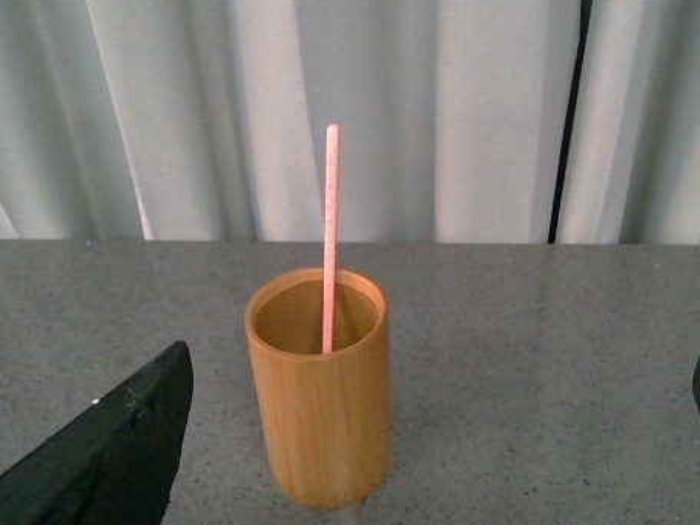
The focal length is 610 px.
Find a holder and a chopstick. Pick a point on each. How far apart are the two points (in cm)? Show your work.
Holder: at (321, 430), depth ≈ 34.0 cm
Chopstick: at (332, 232), depth ≈ 37.0 cm
Difference in the image plane ≈ 11.0 cm
Depth difference = 37.0 - 34.0 = 3.0 cm
Total distance = √(difference in the image plane² + depth difference²) = √(11.0² + 3.0²) = 11.4 cm
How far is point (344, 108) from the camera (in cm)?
58.1
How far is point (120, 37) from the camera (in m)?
0.536
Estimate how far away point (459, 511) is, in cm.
37.7
